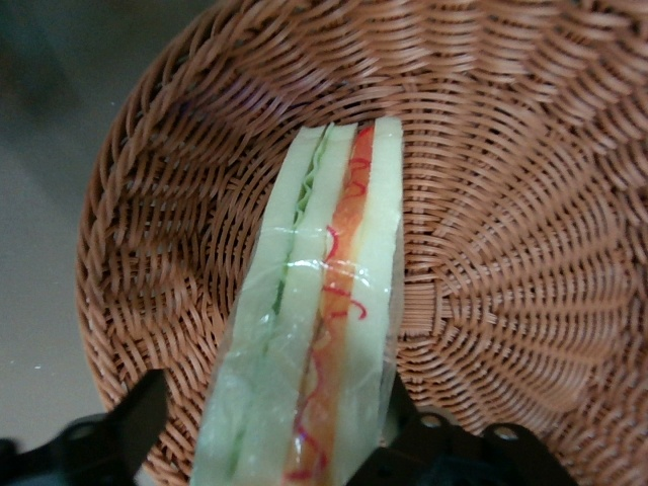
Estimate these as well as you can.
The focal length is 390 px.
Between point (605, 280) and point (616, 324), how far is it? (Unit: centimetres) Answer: 2.3 cm.
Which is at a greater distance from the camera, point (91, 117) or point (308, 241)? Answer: Point (91, 117).
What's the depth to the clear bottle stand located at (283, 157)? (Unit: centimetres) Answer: No clear bottle stand visible.
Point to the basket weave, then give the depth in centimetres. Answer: (506, 252), 19.2 cm
